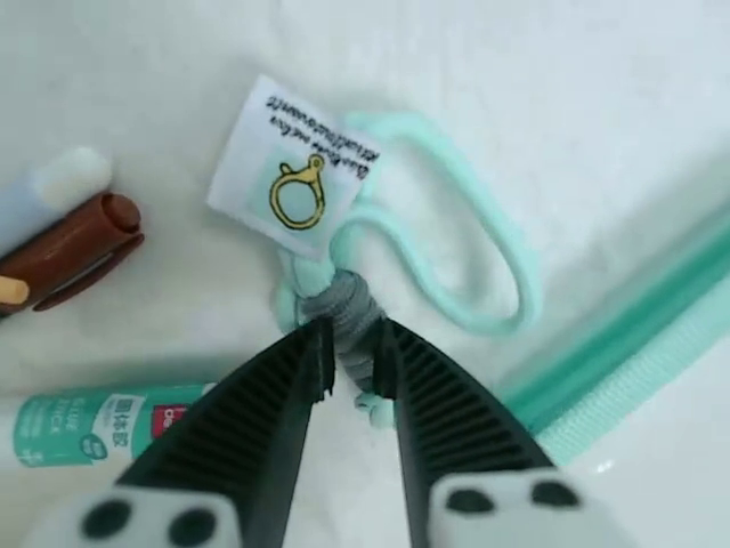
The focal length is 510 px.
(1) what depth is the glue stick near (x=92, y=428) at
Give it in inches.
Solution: 5.0 in
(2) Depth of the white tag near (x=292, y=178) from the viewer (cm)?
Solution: 11.9 cm
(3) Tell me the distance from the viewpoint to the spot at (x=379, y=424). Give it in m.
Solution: 0.146 m
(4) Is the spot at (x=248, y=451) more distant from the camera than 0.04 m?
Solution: yep
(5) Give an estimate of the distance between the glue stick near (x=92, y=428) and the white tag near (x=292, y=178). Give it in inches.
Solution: 3.1 in
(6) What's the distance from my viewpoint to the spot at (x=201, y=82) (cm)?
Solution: 11.5 cm
